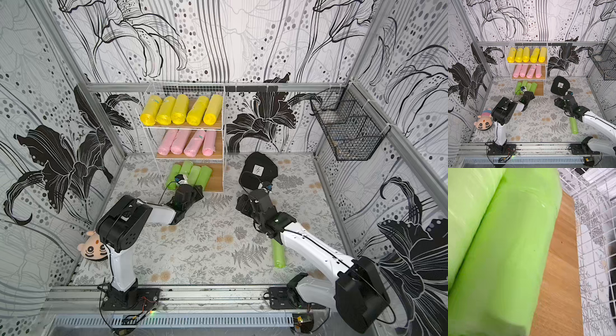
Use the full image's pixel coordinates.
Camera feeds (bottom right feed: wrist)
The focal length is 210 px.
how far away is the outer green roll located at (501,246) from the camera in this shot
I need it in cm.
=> 11.5 cm
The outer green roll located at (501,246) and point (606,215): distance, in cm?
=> 31.3 cm
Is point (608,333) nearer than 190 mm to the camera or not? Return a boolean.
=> False
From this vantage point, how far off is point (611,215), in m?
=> 0.403 m
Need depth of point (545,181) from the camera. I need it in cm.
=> 15.8 cm
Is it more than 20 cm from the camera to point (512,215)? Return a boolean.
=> False
